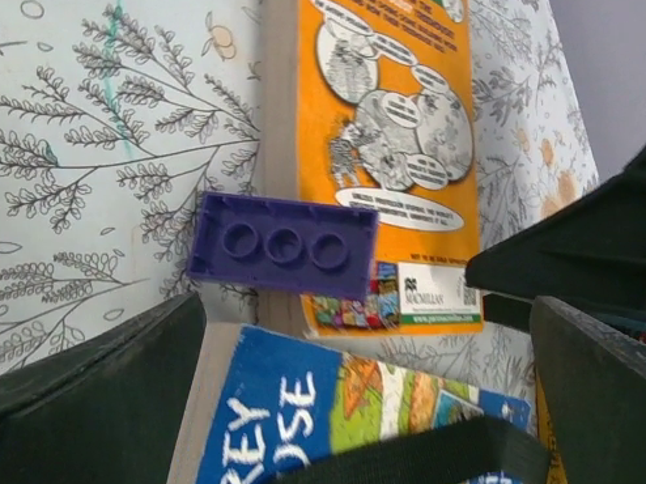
> Point to the purple brick.
(x=281, y=245)
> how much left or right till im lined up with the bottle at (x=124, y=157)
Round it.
I can't answer that: there isn't a bottle in the photo.
> Locate a blue book with one point.
(x=336, y=428)
